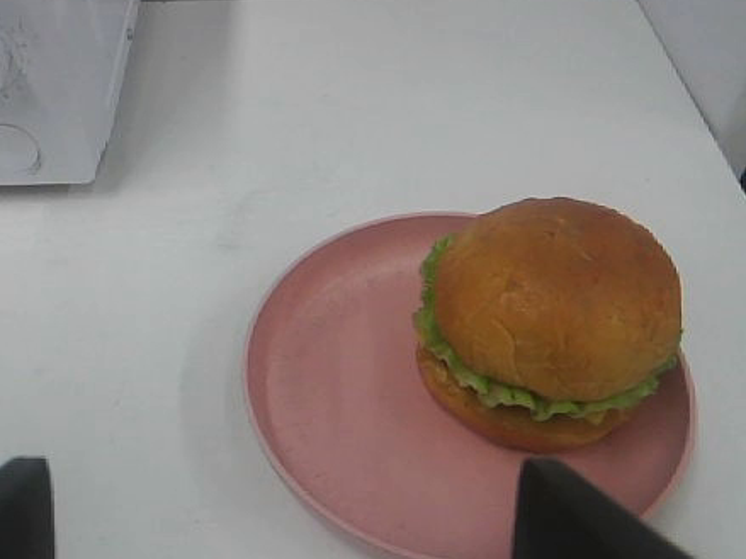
<question>If every pixel's x is replaced by the image width minus x, which side of the round button at (4, 145) does the burger land on, left or right?</question>
<answer>left</answer>
<question>If the robot grabbed the round button at (4, 145) when it meant to grab the burger, did it err to the right or left?</question>
<answer>left</answer>
<question>If I tell someone to run a cable straight from the camera to one object, which needs less cable, the round button at (4, 145) or the burger?</question>
<answer>the burger</answer>
<question>Discarding the one that sits lower in the picture, which of the burger or the round button at (4, 145) is kept?</question>
<answer>the round button</answer>
